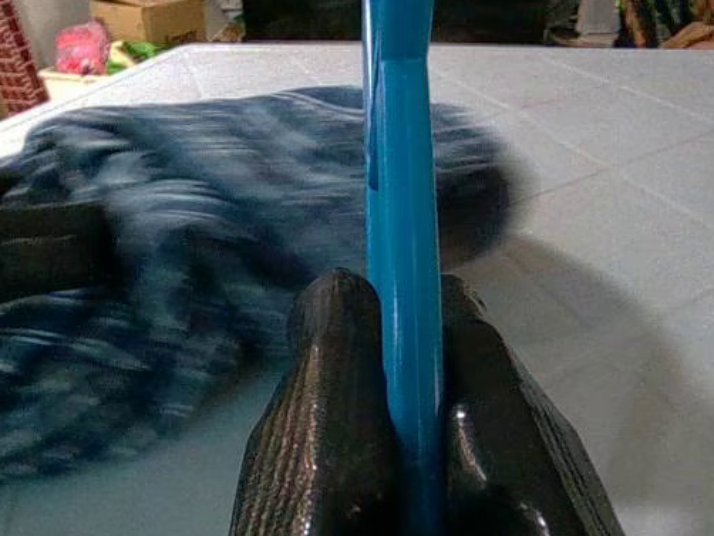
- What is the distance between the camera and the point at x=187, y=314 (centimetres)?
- 19.9 cm
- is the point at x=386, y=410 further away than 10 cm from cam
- Nope
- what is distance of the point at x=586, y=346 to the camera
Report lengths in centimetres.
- 23.4 cm
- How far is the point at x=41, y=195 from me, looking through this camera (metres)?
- 0.248 m
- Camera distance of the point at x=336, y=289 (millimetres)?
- 79 mm
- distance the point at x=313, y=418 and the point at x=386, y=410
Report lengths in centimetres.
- 0.9 cm
